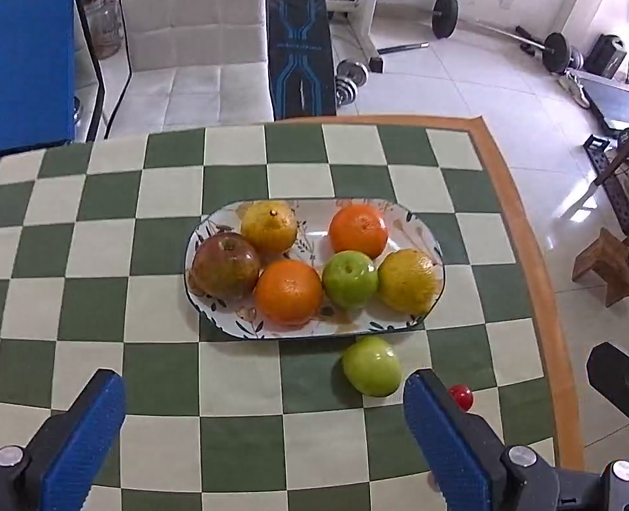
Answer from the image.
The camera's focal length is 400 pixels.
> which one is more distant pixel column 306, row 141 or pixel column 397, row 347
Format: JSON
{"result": "pixel column 306, row 141"}
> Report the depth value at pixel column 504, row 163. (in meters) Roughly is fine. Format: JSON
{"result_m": 0.56}
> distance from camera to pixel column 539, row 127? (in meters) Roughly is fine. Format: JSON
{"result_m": 1.83}
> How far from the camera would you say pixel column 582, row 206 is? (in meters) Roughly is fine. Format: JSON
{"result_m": 1.60}
